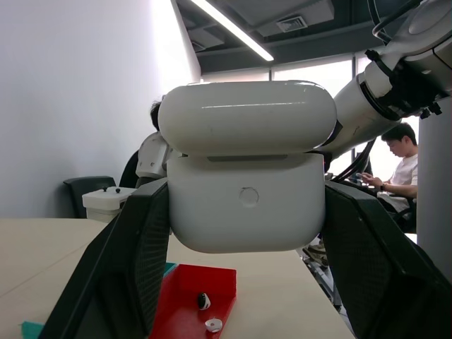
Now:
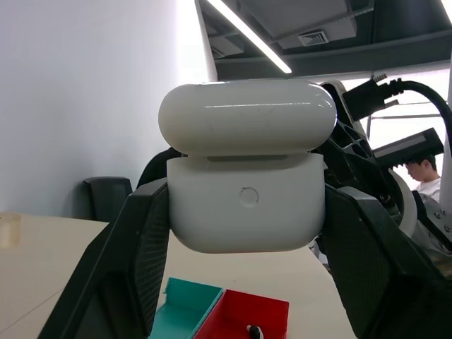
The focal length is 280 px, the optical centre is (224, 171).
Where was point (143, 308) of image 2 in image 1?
on the gripper
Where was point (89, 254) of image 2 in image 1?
on the gripper
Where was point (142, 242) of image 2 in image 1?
on the gripper
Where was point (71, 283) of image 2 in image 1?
on the gripper
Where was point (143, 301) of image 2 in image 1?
on the gripper
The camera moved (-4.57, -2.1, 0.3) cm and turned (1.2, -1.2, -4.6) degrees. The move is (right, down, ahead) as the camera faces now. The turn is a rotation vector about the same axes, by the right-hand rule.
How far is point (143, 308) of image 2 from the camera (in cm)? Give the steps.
Same point in image 1: it moves with the camera, so can't triangulate
Depth by eye ~ 6.7 cm
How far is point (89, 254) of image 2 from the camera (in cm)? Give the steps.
Same point in image 1: it moves with the camera, so can't triangulate
Depth by eye ~ 6.4 cm
